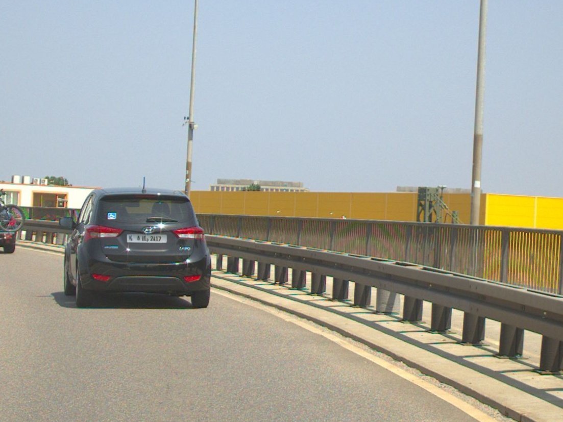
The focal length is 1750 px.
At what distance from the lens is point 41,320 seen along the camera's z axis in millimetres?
19912

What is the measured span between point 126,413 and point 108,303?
35.5 ft

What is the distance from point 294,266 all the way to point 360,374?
12.5 m

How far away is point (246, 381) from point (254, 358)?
6.27 feet

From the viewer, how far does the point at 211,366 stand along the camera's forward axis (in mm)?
14980

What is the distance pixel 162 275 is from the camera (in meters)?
22.2

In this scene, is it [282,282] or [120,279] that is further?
[282,282]

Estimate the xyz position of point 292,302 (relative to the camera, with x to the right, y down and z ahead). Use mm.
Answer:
(140, 1192, 22963)

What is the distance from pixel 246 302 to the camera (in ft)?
75.8

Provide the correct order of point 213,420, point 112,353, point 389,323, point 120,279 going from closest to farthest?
point 213,420
point 112,353
point 389,323
point 120,279

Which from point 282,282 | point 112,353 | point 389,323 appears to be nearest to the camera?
point 112,353

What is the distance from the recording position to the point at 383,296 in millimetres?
22609

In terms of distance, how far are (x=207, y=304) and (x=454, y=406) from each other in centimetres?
1048

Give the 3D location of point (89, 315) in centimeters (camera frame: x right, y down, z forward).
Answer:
(-229, 123, 2083)

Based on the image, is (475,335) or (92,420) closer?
(92,420)

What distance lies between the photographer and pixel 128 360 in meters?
15.4

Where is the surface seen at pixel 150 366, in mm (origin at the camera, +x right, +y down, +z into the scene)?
(-1105, 1306, 14766)

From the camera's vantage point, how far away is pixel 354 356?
1598cm

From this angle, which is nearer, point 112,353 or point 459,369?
point 459,369

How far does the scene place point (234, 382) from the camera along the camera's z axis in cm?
1380

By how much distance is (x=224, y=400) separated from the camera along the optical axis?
1260cm

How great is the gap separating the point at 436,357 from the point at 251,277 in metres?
12.6

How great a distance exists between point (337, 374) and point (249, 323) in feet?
16.5
